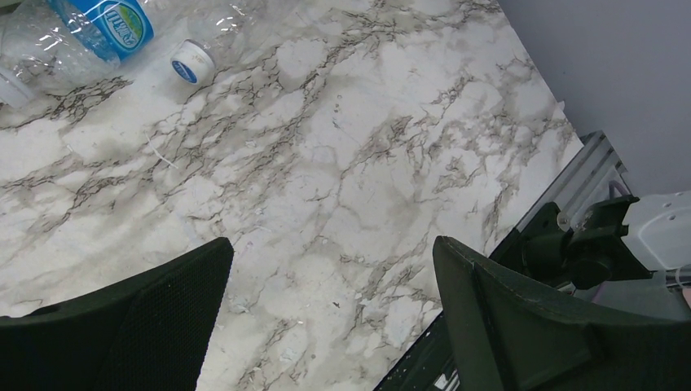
(1) The camera defines the axes x right, y down, z forward. What's the position of the bottle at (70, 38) relative to it in metres?
Solution: (-0.236, -0.137, 0.297)
